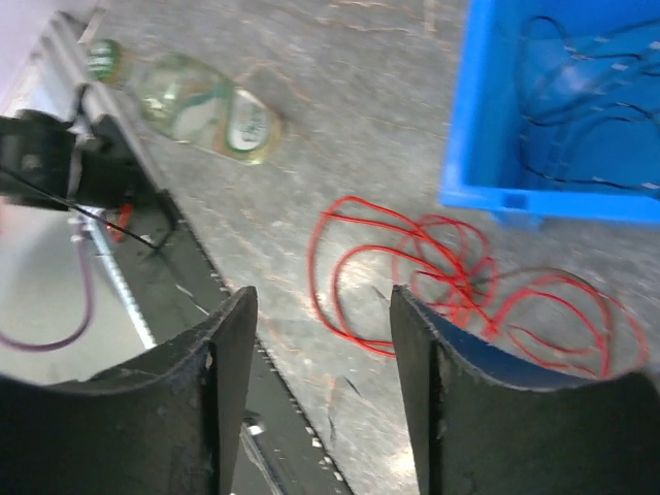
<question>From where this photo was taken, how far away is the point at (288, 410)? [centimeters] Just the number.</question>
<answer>36.5</answer>
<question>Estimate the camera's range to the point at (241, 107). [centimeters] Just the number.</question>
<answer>32.3</answer>
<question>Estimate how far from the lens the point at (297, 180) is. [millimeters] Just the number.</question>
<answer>375</answer>
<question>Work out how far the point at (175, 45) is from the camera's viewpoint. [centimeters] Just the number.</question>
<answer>46.2</answer>
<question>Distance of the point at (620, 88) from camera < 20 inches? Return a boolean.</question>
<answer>true</answer>
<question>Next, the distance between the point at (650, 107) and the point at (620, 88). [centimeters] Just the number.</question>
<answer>2.2</answer>
